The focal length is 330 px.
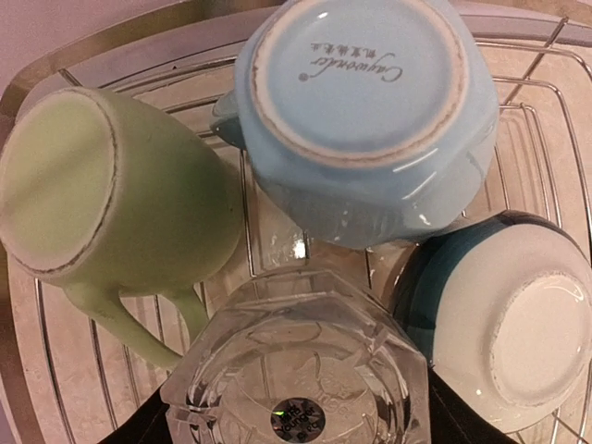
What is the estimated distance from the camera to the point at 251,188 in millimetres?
203

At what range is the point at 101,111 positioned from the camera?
7.6 cm

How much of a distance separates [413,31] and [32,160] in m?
0.109

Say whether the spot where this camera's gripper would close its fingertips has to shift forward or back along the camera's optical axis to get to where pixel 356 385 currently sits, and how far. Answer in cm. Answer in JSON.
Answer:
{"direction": "back", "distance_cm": 2.4}

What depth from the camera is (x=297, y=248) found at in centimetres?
19.7

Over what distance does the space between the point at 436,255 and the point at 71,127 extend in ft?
0.463

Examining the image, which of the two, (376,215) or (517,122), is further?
(517,122)

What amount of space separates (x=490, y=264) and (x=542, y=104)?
0.583ft

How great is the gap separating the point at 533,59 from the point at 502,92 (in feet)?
0.180

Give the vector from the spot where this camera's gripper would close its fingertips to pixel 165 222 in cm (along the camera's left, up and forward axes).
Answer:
(4.2, 5.1, 0.2)

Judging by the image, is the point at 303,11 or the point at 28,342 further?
the point at 28,342

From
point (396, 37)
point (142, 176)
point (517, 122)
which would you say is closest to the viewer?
point (396, 37)

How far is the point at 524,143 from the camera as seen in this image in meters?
0.190

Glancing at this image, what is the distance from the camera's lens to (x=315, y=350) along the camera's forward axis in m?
0.071

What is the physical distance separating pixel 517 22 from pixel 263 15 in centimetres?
21.9

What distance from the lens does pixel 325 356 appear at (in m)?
0.071

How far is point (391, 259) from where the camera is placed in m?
0.191

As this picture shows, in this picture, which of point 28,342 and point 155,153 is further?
point 28,342

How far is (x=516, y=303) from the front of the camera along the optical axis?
0.097m

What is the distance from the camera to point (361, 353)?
0.071 metres

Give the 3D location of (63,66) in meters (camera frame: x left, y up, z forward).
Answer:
(0.101, 0.068, 0.105)

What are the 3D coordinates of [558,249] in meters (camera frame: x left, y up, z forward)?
(-0.107, -0.011, 0.104)

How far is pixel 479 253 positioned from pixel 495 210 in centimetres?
9.9

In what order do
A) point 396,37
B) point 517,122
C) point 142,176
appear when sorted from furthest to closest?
point 517,122, point 142,176, point 396,37

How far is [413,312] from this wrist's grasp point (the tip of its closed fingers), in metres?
0.058

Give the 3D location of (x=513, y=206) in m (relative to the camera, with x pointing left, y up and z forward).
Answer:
(-0.147, 0.011, 0.188)

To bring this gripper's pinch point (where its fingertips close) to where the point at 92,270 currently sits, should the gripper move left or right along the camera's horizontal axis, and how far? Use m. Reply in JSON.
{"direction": "left", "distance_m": 0.057}
